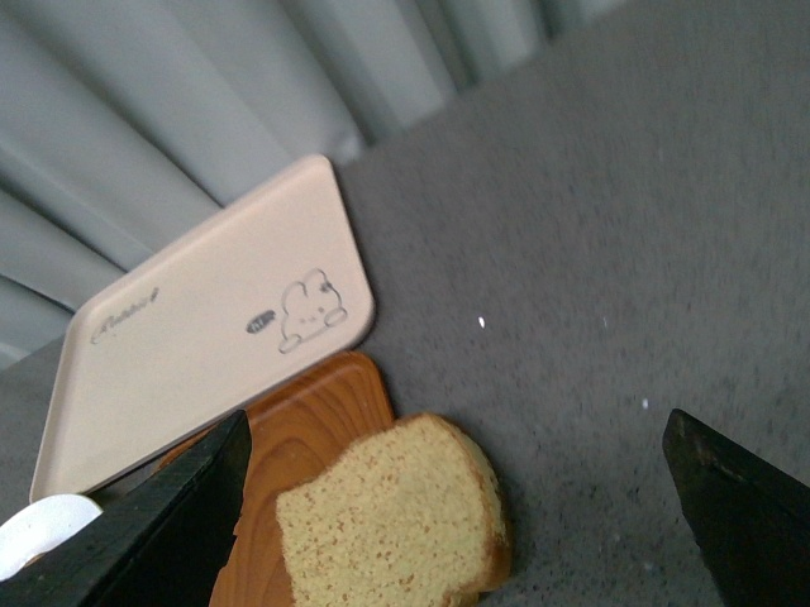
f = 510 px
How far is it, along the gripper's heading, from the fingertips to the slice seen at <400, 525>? 10.1 centimeters.
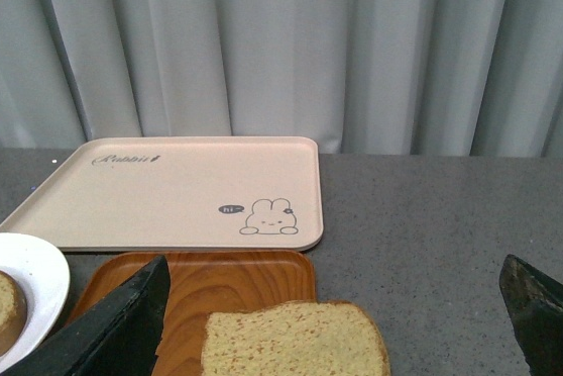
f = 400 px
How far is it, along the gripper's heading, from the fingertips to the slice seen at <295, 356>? 11.7 centimeters.
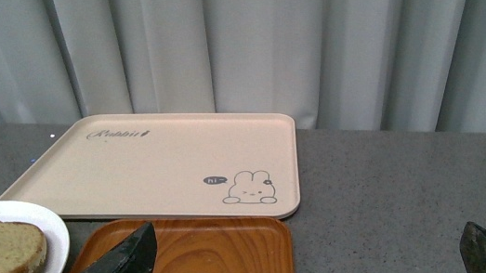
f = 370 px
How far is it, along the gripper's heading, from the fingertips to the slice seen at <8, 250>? 17.5 centimeters.
